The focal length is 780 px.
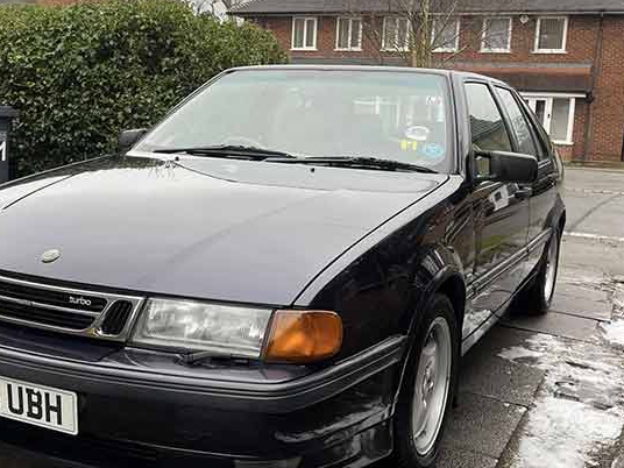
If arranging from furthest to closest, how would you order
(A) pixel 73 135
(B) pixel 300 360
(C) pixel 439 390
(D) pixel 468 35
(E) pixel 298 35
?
1. (E) pixel 298 35
2. (D) pixel 468 35
3. (A) pixel 73 135
4. (C) pixel 439 390
5. (B) pixel 300 360

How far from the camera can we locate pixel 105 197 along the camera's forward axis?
2.76 metres

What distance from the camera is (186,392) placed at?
202 cm

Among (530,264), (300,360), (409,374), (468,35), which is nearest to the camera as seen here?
(300,360)

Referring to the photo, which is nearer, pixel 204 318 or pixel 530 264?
pixel 204 318

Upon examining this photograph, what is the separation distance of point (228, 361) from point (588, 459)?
1901 millimetres

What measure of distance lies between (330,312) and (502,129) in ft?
8.29

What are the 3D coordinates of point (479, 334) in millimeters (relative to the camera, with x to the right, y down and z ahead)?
(756, 457, 3611)

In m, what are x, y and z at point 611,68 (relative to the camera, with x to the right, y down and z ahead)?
(10.14, -5.63, 26.99)

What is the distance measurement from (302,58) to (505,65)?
7437 mm

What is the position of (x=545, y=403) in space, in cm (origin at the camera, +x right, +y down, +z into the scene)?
(113, 82, 387)

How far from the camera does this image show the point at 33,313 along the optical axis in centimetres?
226

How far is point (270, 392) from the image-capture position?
6.61 feet

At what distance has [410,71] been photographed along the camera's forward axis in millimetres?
3838

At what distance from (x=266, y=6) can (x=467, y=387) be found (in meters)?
28.2

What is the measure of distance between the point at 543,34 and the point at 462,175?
2619cm

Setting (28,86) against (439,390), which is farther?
(28,86)

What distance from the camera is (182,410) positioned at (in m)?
2.03

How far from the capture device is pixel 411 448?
2.71 meters

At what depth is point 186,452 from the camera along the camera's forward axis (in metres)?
2.10

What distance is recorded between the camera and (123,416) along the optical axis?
6.81ft

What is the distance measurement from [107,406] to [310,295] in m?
0.62

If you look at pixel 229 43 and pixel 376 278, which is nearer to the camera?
pixel 376 278
